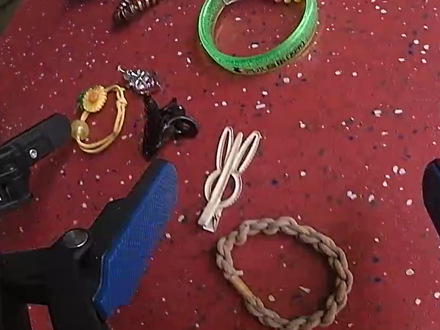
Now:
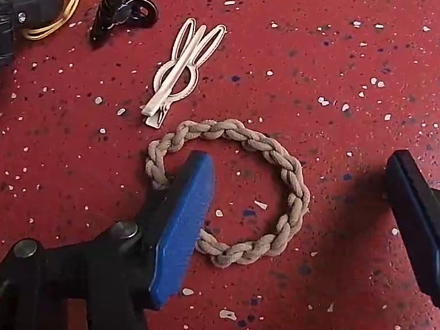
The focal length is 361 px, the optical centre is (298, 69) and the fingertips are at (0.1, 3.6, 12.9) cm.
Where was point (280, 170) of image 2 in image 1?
[327, 258]
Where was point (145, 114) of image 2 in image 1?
[201, 223]
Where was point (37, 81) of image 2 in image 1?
[103, 192]
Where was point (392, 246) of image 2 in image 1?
[416, 313]
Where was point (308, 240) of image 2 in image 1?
[348, 314]
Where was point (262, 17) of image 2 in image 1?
[291, 118]
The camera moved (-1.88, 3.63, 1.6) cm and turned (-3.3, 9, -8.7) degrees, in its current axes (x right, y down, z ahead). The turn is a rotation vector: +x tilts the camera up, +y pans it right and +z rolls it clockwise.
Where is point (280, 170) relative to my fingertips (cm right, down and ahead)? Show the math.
Match in image 1: (327, 258)
Lens distortion: too large to triangulate
Estimated depth ≈ 12.7 cm
Right of the camera ≈ -0.6 cm
Down from the camera ≈ 3.7 cm
From the fingertips = (right, down, depth) - fingertips = (-0.6, 3.7, 12.7) - (0.1, 3.6, 12.9) = (-0.7, 0.1, -0.2) cm
Would closing now pinch that exact spot? yes
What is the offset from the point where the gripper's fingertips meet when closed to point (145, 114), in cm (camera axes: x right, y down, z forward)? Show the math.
Match in image 1: (201, 223)
Lens distortion: too large to triangulate
Estimated depth ≈ 13.1 cm
Right of the camera ≈ -5.9 cm
Down from the camera ≈ 1.8 cm
From the fingertips = (right, down, depth) - fingertips = (-5.9, 1.8, 13.1) - (0.1, 3.6, 12.9) = (-6.0, -1.8, 0.2) cm
Would closing now pinch that exact spot? no
